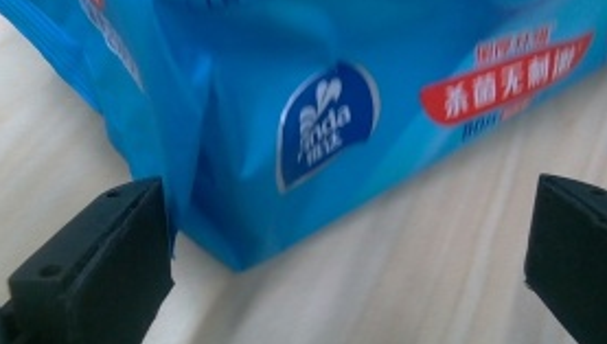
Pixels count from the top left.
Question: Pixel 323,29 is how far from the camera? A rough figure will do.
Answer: about 4 inches

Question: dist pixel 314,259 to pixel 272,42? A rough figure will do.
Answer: about 3 inches

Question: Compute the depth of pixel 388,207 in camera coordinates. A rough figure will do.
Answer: about 6 inches

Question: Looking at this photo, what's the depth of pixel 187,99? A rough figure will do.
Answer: about 3 inches

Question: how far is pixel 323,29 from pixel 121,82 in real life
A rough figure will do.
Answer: about 2 inches

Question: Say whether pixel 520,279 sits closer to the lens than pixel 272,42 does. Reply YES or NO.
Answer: NO

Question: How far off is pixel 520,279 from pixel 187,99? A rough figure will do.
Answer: about 4 inches

